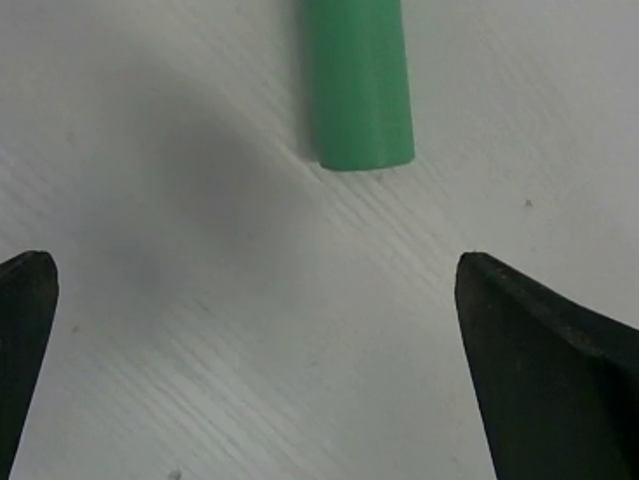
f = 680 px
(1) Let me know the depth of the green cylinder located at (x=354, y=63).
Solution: roughly 19.0 centimeters
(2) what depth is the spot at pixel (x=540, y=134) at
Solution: roughly 23.3 centimeters
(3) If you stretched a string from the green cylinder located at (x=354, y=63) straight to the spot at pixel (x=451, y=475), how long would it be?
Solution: roughly 15.3 centimeters
